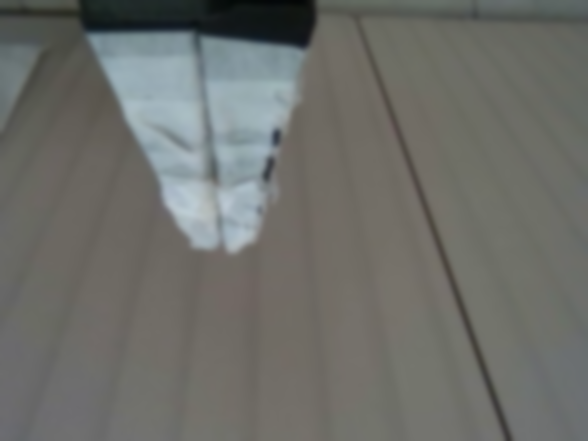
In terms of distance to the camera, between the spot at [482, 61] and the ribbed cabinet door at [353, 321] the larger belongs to the spot at [482, 61].
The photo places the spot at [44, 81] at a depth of 20.6 inches.
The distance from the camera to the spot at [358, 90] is 20.8 inches.
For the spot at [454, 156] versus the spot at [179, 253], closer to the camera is the spot at [179, 253].
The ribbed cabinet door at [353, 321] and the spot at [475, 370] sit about 3.3 inches from each other.
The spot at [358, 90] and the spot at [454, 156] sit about 5.7 inches from each other.
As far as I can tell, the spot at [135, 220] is 14.2 inches from the camera.
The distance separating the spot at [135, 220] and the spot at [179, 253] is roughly 2.1 inches.
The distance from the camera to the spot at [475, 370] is 11.9 inches.
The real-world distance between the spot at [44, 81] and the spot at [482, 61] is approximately 23.0 inches.
